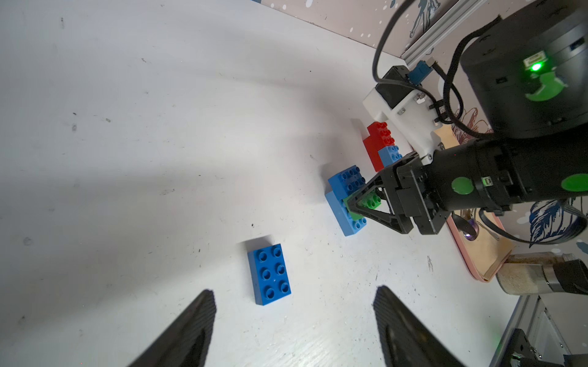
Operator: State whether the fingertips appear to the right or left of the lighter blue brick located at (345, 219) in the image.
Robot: left
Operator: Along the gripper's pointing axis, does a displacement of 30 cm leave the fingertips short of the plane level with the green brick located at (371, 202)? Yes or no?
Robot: no
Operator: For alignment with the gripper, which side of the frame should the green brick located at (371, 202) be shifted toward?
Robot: left
